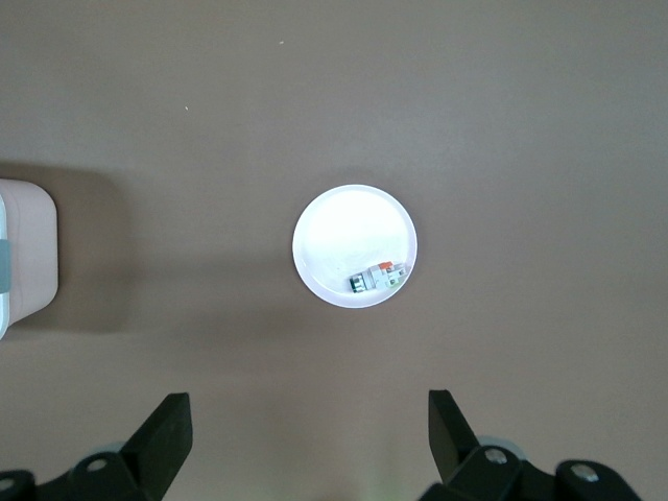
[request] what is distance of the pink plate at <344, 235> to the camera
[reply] From the viewpoint of this photo, the pink plate at <344, 235> is 61.1 centimeters away.
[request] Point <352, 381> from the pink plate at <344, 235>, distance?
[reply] Straight-line distance, point <352, 381> to the pink plate at <344, 235>: 23.7 centimeters.
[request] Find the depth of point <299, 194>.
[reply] The photo places point <299, 194> at a depth of 60.8 centimeters.
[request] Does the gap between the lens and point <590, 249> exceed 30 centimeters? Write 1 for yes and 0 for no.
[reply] 1
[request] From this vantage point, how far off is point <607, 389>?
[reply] From the lens, point <607, 389> is about 65.0 centimeters away.
